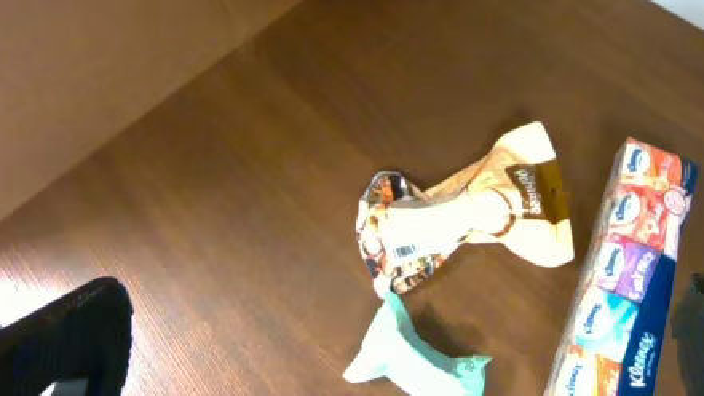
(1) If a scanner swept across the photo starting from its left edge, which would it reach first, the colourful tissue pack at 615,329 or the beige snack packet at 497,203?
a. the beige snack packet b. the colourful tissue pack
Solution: a
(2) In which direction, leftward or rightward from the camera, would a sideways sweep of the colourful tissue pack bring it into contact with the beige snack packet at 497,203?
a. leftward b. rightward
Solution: a
